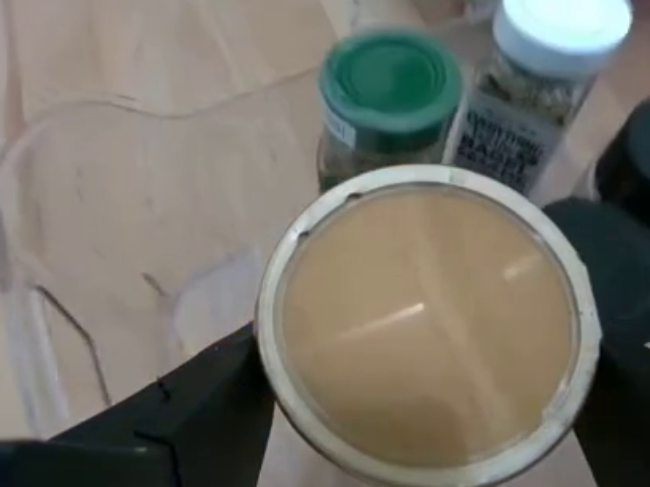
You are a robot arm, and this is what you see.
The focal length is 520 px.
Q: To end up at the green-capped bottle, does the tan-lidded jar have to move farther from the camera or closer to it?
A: farther
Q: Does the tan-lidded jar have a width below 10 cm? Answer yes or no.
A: yes
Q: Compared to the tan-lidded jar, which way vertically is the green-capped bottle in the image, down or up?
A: up
